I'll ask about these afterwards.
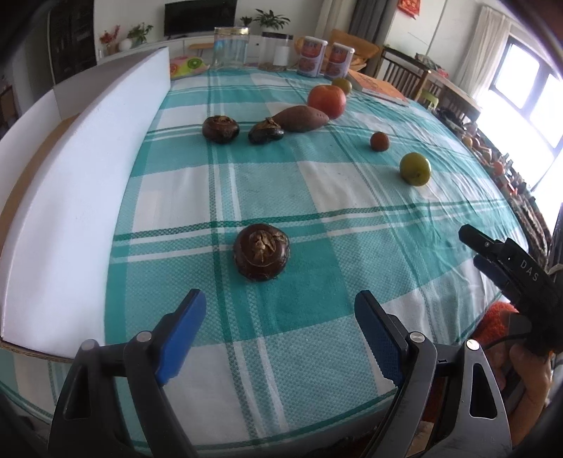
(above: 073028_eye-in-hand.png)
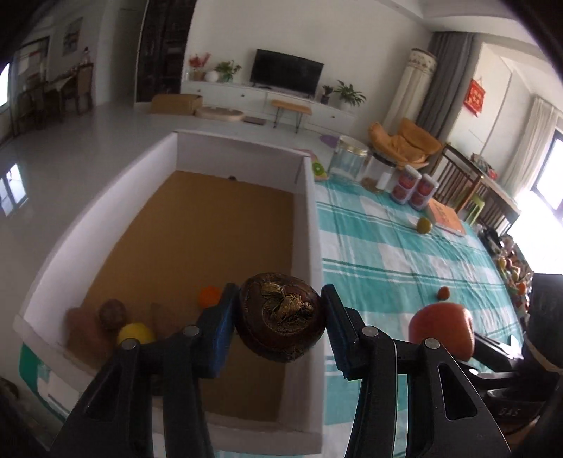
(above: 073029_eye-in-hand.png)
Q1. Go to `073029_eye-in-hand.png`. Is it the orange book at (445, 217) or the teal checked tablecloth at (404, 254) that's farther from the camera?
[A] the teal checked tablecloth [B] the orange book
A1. B

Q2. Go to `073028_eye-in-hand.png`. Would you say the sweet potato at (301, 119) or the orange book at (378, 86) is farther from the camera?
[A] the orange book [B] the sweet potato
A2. A

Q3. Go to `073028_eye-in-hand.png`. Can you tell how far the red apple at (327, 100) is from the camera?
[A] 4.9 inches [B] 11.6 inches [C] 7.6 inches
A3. B

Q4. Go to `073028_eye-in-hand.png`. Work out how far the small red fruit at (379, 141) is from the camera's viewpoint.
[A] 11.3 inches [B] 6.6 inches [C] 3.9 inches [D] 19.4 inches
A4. A

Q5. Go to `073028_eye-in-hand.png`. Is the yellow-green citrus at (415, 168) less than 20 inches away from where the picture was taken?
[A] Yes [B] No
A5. A

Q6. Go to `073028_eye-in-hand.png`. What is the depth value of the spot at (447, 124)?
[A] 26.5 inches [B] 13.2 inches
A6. A

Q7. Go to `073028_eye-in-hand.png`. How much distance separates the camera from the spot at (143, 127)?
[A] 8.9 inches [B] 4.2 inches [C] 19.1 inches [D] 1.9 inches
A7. A

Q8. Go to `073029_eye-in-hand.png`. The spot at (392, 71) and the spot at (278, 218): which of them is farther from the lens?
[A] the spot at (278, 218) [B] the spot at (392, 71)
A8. B

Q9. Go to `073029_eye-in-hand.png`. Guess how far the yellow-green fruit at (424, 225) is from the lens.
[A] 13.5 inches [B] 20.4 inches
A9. B

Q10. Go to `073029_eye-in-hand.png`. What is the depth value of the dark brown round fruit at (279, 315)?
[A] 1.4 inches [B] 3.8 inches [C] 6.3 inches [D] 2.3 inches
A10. B

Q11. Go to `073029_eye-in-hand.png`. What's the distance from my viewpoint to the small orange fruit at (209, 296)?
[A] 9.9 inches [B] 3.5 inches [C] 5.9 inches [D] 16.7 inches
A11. A

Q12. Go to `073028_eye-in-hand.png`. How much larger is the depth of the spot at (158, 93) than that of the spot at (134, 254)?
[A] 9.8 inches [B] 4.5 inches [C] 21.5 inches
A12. B

